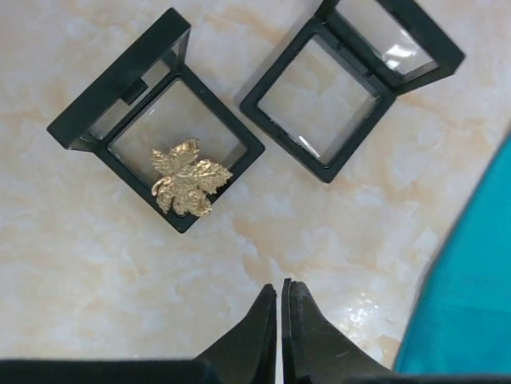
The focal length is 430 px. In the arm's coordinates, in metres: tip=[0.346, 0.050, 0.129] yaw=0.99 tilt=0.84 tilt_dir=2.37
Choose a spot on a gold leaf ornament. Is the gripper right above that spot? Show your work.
Gold leaf ornament: pixel (188, 178)
Going straight down, the gripper lands at: (246, 259)
Gap right in the image ≈ -0.033 m
Gap up in the image ≈ 0.047 m
Image right, in the arm's axes = (cos(yaw), sin(yaw)) = (cos(0.99), sin(0.99)) = (0.549, 0.836)
Image up, in the arm's axes = (-sin(yaw), cos(yaw)) = (-0.836, 0.549)
Move = gap right * image right + gap up * image up = -0.033 * (0.549, 0.836) + 0.047 * (-0.836, 0.549) = (-0.057, -0.002) m
Goal = tip + move = (0.346, 0.050) + (-0.057, -0.002) = (0.289, 0.048) m
Length of the move = sqrt((-0.057)^2 + (-0.002)^2) = 0.057 m
Lined up (within 0.02 m)? 0.057 >= 0.02, so no
